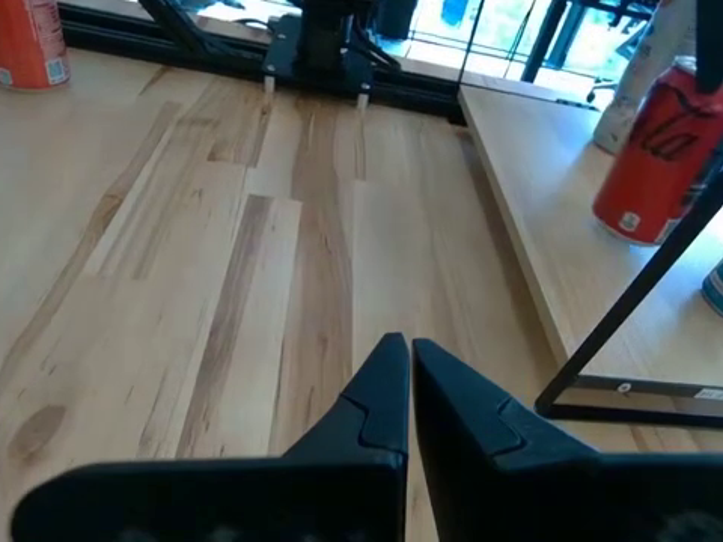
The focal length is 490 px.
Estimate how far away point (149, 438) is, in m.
0.241
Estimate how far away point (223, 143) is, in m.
0.453
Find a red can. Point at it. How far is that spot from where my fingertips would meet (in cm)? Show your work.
Where the fingertips would meet: pixel (421, 355), depth ≈ 10.9 cm
Red can: pixel (690, 125), depth ≈ 31.6 cm
Forward = object depth − fingertip depth = 31.6 − 10.9 = 20.7 cm
Right of the fingertips ≈ 19.6 cm
Down from the fingertips ≈ -11.4 cm
Total distance = √(forward² + right² + down²) = √(20.7² + 19.6² + (-11.4)²) = 30.7 cm
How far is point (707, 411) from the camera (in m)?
0.328
